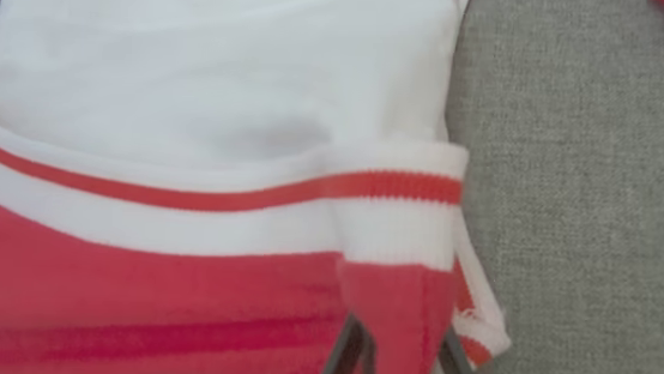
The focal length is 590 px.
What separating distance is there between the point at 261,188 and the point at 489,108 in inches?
2.40

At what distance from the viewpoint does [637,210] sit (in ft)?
0.411

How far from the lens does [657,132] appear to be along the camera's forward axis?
5.29 inches

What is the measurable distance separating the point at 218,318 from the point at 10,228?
0.205 feet

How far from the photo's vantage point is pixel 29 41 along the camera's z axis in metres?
0.185

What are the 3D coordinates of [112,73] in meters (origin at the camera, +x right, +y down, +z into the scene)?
(-0.058, -0.029, 0.171)

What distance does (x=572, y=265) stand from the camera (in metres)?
0.123

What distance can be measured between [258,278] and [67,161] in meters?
0.064

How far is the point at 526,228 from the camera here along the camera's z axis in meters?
0.130

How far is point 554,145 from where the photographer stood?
0.140 meters

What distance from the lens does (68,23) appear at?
0.614 ft

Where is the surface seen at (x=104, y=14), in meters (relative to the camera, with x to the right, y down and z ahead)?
(-0.065, -0.049, 0.187)

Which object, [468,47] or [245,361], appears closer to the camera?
[245,361]

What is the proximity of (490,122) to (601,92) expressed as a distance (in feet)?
0.095

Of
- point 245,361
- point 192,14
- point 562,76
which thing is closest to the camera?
point 245,361

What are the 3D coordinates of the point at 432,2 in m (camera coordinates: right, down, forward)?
(0.026, -0.047, 0.155)

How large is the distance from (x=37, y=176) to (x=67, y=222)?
0.057 ft

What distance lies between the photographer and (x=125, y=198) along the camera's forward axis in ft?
0.486

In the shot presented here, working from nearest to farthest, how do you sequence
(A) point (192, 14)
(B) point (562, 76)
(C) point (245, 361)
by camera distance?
(C) point (245, 361)
(B) point (562, 76)
(A) point (192, 14)

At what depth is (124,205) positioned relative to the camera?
148mm

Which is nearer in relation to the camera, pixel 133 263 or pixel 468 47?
pixel 133 263

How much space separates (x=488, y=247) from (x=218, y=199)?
6.2 cm
